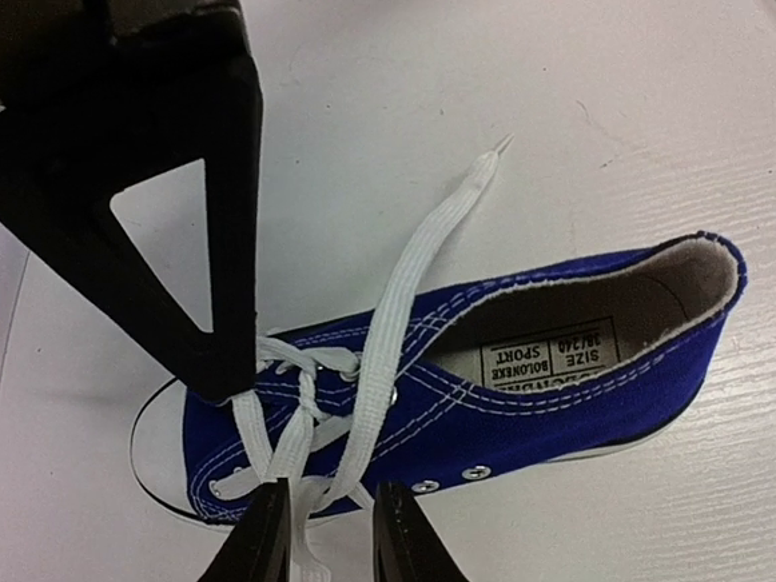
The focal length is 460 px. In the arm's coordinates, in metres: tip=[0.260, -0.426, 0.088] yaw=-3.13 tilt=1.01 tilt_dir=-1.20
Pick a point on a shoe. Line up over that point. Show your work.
Shoe: pixel (460, 385)
Spot straight below the gripper: (446, 486)
Offset right in the picture ~ 0.024 m
Offset up in the picture ~ 0.028 m
Picture right, in the arm's axes = (cos(yaw), sin(yaw)) = (cos(-3.13), sin(-3.13)) = (-1.000, -0.012)
Picture up, in the arm's axes = (-sin(yaw), cos(yaw)) = (0.012, -1.000)
Move = offset right * picture right + offset up * picture up = 0.024 * (-1.000, -0.012) + 0.028 * (0.012, -1.000) = (-0.024, -0.028) m
Target = tip + move = (0.260, -0.426) + (-0.024, -0.028) = (0.236, -0.454) m
Distance to move = sqrt((-0.024)**2 + (-0.028)**2) = 0.037 m
Lined up before moving (within 0.02 m)? 0.037 >= 0.02, so no
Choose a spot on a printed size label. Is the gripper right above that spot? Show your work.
Printed size label: pixel (542, 361)
Spot straight below the gripper: (446, 486)
Offset right in the picture ~ 0.043 m
Offset up in the picture ~ 0.040 m
Picture right, in the arm's axes = (cos(yaw), sin(yaw)) = (cos(-3.13), sin(-3.13)) = (-1.000, -0.012)
Picture up, in the arm's axes = (-sin(yaw), cos(yaw)) = (0.012, -1.000)
Move = offset right * picture right + offset up * picture up = 0.043 * (-1.000, -0.012) + 0.040 * (0.012, -1.000) = (-0.043, -0.041) m
Target = tip + move = (0.260, -0.426) + (-0.043, -0.041) = (0.217, -0.467) m
Distance to move = sqrt((-0.043)**2 + (-0.041)**2) = 0.059 m
Lined up (within 0.02 m)? 0.059 >= 0.02, so no
